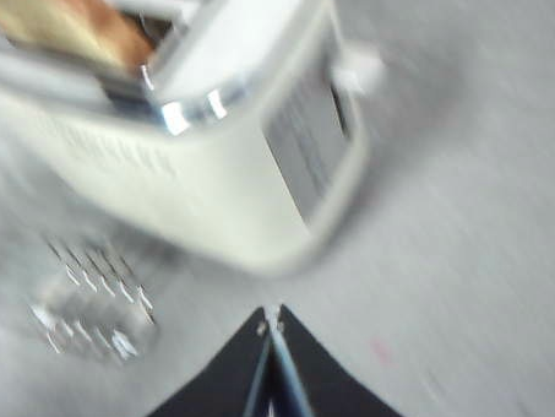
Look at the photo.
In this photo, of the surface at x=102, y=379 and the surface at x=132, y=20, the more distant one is the surface at x=102, y=379.
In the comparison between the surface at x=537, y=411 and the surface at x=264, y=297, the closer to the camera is the surface at x=537, y=411.
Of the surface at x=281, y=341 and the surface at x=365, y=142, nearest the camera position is the surface at x=281, y=341.
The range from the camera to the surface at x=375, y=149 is 0.448 m.
